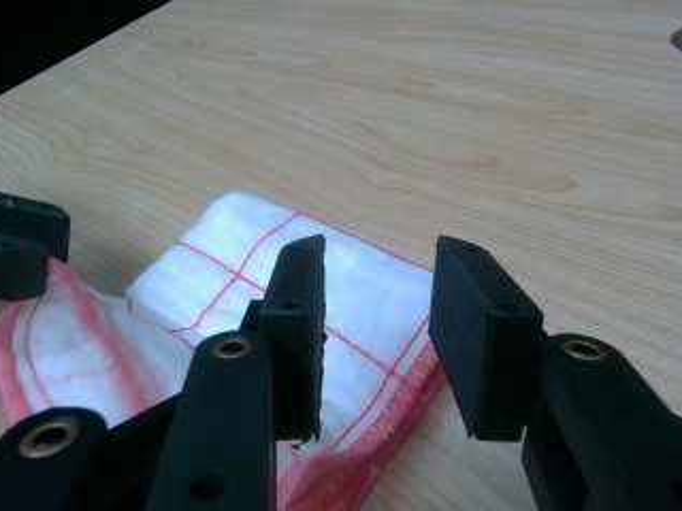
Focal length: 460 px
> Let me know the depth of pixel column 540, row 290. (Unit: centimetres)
19.5
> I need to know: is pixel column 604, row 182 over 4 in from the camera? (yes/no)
yes
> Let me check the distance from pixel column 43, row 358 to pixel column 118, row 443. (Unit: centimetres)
12.6
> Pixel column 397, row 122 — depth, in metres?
0.297
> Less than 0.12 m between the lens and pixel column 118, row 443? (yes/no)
yes
